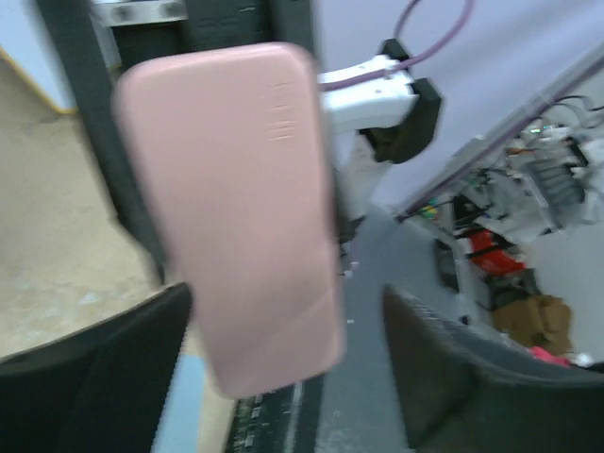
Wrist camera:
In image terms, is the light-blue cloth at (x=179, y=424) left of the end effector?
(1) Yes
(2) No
(1)
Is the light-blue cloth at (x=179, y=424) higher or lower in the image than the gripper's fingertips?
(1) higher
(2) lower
(2)
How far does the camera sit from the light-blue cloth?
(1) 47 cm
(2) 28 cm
(1)
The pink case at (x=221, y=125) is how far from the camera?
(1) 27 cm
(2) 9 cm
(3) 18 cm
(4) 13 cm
(4)
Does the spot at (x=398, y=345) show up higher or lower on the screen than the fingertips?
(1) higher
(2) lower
(2)
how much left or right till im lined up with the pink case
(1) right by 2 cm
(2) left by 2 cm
(2)
